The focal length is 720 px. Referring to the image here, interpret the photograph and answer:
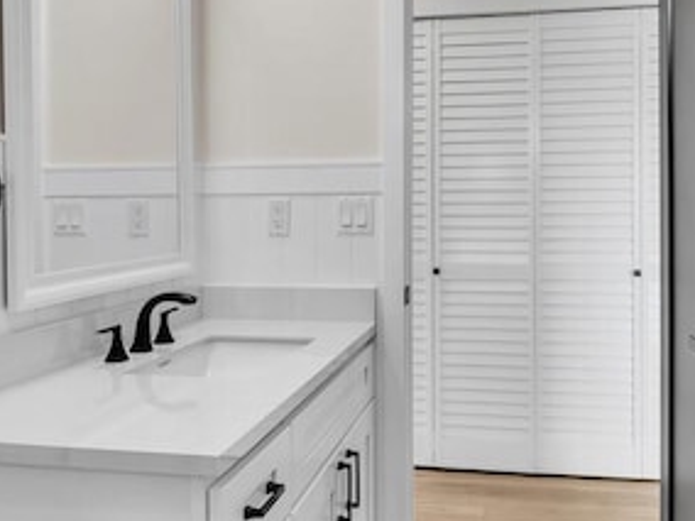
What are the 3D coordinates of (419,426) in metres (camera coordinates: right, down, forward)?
(0.34, 0.74, 3.26)

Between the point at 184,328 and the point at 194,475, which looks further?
the point at 184,328

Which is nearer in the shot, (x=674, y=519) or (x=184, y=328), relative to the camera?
(x=674, y=519)

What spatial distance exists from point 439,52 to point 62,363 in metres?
2.07

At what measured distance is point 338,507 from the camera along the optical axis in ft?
5.84

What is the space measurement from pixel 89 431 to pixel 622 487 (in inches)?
95.6

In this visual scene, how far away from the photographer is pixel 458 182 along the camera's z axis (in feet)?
10.2

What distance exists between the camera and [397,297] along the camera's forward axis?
2.16 metres

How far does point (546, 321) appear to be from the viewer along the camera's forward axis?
3.05 metres

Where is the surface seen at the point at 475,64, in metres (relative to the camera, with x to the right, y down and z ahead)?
(0.57, -0.86, 3.04)

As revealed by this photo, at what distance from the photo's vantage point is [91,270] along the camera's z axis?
1.75m

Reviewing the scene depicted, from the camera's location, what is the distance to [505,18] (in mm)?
2989

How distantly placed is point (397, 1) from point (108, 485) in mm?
1550

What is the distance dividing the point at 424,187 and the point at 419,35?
2.18ft

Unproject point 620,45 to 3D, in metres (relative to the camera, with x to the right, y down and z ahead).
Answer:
(1.15, -0.91, 2.86)

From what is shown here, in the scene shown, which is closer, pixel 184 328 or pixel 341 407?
pixel 341 407

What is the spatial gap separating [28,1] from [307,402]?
1.00 m

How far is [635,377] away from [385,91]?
171 centimetres

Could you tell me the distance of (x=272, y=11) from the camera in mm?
2232

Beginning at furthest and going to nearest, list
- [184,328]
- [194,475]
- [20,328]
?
[184,328] > [20,328] > [194,475]

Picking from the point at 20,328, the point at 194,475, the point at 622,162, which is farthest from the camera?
the point at 622,162

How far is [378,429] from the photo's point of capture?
2203 mm

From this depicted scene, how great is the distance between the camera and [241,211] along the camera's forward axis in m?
2.30
